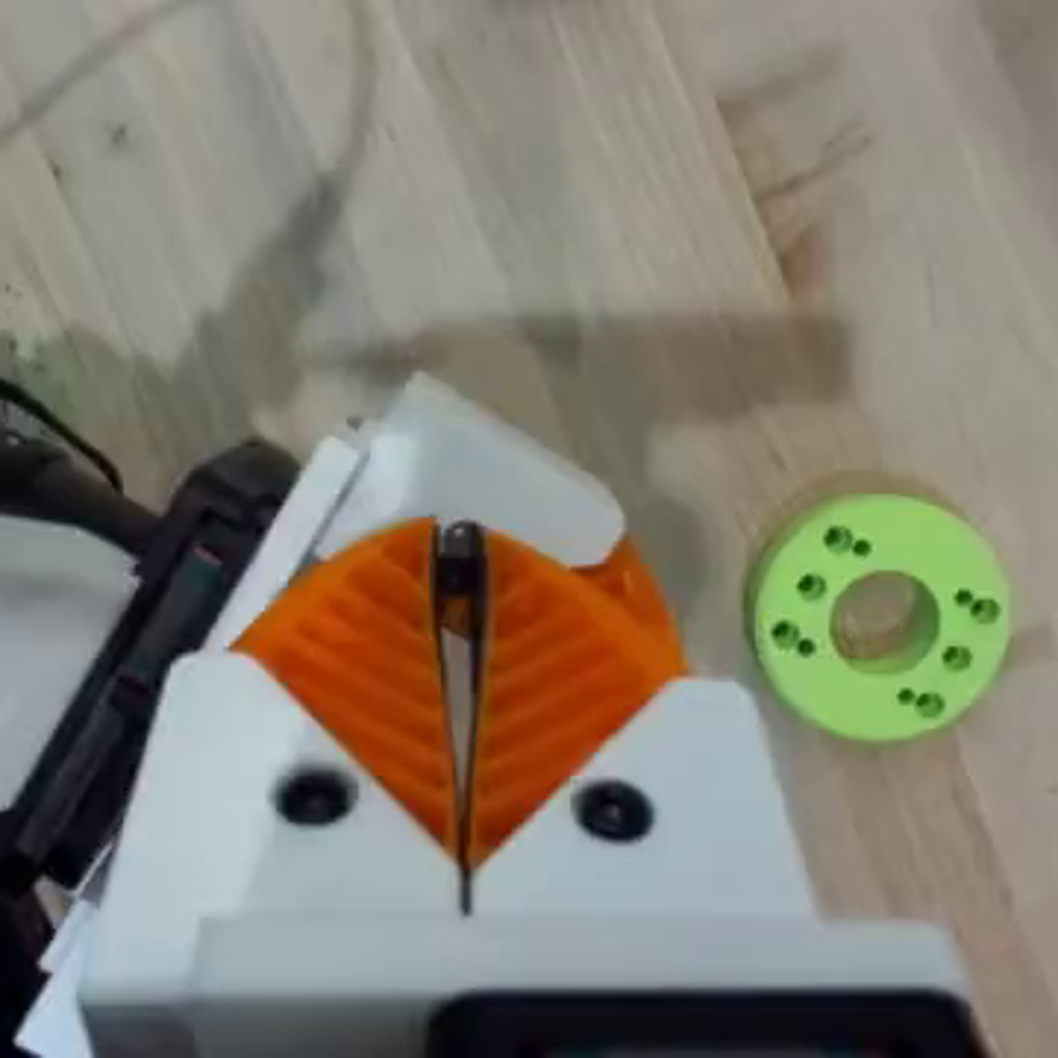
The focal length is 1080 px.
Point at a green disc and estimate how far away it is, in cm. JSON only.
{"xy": [883, 700], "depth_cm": 39.0}
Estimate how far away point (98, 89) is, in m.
0.39
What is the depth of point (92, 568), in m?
0.20
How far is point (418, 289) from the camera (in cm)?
39.1
